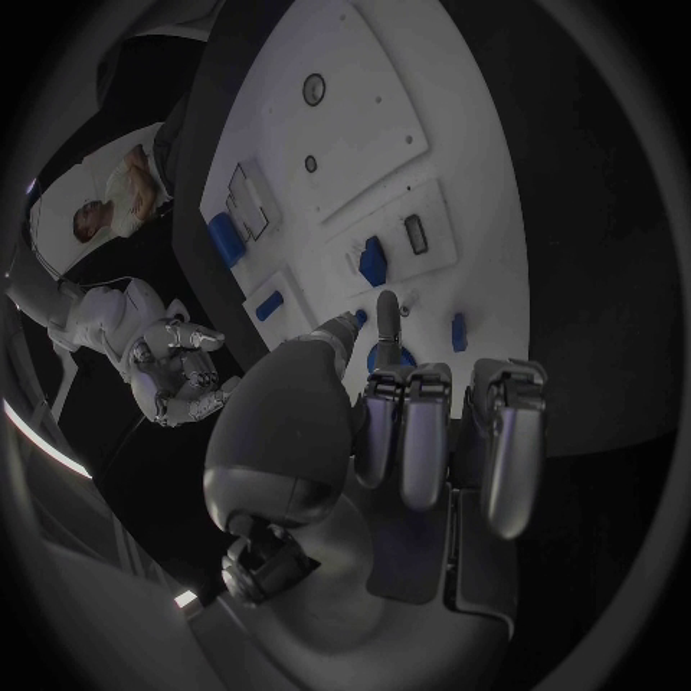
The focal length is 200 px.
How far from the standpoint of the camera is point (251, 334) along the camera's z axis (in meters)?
0.400

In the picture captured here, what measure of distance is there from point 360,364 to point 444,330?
11.8cm

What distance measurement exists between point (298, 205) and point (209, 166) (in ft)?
0.641

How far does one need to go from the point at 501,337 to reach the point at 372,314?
128mm

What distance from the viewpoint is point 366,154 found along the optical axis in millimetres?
115

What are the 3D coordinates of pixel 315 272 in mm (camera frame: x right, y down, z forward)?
(-37, -66, 212)

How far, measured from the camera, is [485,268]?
0.401ft

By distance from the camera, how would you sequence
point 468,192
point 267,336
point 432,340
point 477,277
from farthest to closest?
point 267,336 > point 432,340 > point 477,277 > point 468,192

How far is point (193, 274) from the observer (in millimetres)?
427

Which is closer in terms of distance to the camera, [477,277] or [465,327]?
[477,277]

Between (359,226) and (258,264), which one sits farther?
(258,264)

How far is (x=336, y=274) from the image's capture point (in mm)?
190

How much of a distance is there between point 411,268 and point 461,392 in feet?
0.409

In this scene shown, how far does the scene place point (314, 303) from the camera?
0.240 meters

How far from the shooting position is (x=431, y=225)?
0.398 ft

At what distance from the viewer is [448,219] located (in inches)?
4.55

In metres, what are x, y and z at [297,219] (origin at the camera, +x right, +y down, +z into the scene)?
(-0.054, -0.107, 0.185)

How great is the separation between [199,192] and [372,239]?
13.08 inches

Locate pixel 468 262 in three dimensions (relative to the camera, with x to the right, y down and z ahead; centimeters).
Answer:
(9.1, -5.1, 12.8)

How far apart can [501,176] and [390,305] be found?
0.107 metres

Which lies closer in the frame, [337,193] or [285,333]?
[337,193]

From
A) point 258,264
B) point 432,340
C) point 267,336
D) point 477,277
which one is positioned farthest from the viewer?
point 267,336

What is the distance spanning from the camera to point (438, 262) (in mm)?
133
